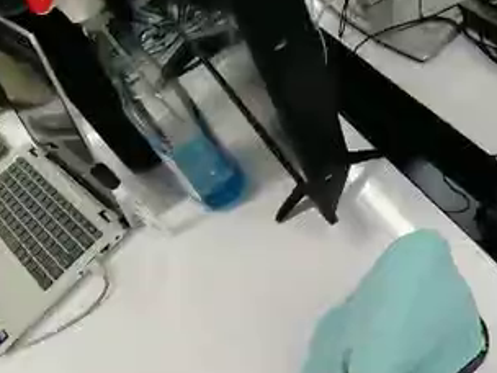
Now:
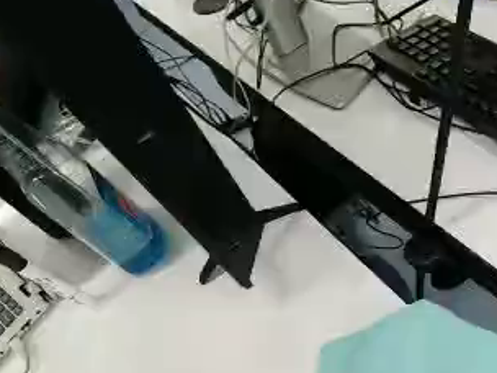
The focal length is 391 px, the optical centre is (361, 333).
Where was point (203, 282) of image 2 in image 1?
[280, 220]
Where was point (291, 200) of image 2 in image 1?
[372, 147]
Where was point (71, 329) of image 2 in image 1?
[147, 256]
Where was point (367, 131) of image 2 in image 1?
[451, 84]
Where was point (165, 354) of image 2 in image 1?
[242, 285]
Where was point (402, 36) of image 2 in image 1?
out of view
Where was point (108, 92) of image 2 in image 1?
out of view
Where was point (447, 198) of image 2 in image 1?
out of view
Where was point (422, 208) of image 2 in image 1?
out of view
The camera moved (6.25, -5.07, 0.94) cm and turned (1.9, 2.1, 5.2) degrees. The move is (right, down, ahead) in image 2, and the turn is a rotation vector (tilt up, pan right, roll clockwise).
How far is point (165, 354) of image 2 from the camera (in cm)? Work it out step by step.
In image 1: (242, 285)
Lens distortion: small
Corrected for the turn = (242, 285) rotated by (-1.9, -2.1, -5.2) degrees = (223, 309)
Disparity in x = 223 - 165 = 58 px
Pixels from centre = 223 - 361 = -138 px
Depth = (focal length · move right - pixels from centre · move ahead) / disparity = (391 · 6.25 - (-138) · 0.94) / 58 = (2443.75 - (-129.72)) / 58 = 2573.47 / 58 = 44.4 cm
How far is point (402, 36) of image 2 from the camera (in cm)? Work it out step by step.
In image 1: out of view, so can't triangulate
Depth ≈ 53.1 cm
